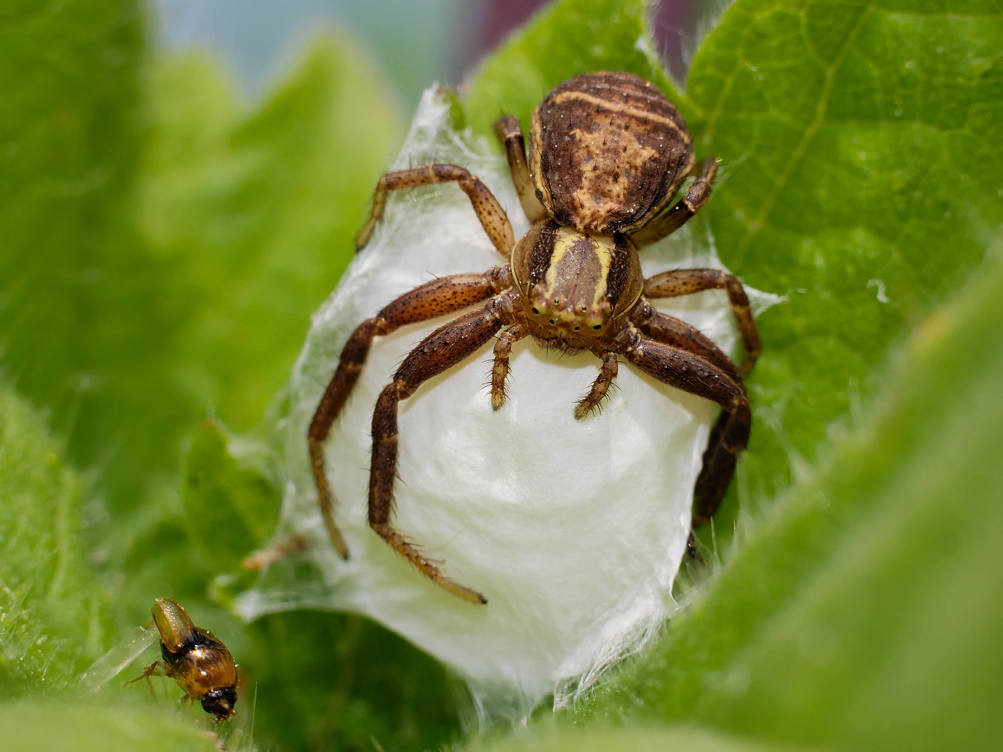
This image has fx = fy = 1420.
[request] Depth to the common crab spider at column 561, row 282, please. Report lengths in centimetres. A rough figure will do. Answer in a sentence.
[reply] In camera coordinates, the common crab spider at column 561, row 282 has a depth of 4 cm.
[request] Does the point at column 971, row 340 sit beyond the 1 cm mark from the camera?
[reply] Yep.
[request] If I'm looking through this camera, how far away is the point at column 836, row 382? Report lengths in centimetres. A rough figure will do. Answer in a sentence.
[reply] From the lens, the point at column 836, row 382 is about 3 cm away.
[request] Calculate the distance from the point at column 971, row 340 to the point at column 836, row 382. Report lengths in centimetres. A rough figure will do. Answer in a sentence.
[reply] As the crow flies, the point at column 971, row 340 to the point at column 836, row 382 is 1 cm.
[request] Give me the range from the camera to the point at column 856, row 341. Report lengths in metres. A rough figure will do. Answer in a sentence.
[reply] The point at column 856, row 341 appears at a camera distance of 0.03 m.
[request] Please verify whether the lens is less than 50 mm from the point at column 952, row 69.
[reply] Yep.
